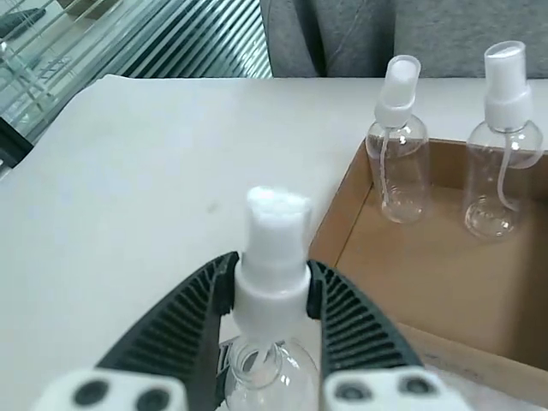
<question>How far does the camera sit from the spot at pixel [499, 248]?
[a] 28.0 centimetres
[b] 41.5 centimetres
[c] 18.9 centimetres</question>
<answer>[a]</answer>
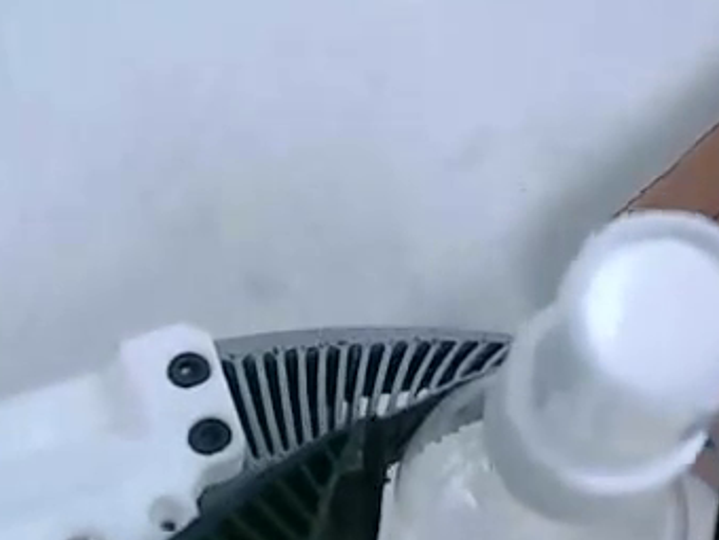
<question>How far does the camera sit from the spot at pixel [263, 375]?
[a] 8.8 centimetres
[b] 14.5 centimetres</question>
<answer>[b]</answer>
